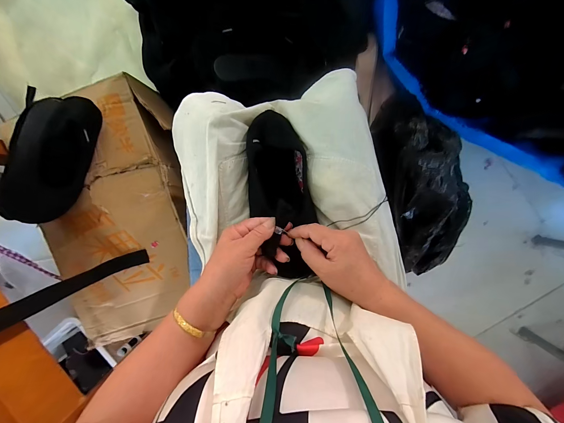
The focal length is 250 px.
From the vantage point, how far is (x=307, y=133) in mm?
375

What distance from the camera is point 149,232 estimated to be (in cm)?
53.9

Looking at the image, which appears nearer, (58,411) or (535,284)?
(58,411)

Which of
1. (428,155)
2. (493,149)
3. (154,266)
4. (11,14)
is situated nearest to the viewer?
(428,155)

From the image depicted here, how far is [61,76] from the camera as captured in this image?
800 millimetres

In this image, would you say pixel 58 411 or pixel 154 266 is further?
pixel 154 266

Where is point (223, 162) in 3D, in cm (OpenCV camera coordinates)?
(-8.7, -7.3, 36.9)

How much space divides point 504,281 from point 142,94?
4.055 feet

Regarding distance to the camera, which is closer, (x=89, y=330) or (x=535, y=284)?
(x=89, y=330)

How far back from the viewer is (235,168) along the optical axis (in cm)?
37.8

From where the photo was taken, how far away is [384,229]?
386mm

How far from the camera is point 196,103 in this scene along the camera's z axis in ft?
1.266

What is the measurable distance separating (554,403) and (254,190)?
4.001 feet

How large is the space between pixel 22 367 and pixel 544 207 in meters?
1.327

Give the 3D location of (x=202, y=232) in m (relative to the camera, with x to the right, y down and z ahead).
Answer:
(-0.120, 0.032, 0.375)

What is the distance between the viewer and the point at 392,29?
1.902 feet

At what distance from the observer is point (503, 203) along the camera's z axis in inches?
33.30

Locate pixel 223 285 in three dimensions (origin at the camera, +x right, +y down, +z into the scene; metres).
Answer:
(-0.069, 0.088, 0.293)

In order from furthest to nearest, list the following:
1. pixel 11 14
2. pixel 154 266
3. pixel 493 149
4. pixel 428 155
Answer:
pixel 11 14 → pixel 493 149 → pixel 154 266 → pixel 428 155

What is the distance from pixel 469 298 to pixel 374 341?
98.2cm

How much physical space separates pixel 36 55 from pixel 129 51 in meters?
0.304

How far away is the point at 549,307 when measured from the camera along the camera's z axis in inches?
29.76

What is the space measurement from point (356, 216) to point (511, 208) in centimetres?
80.8
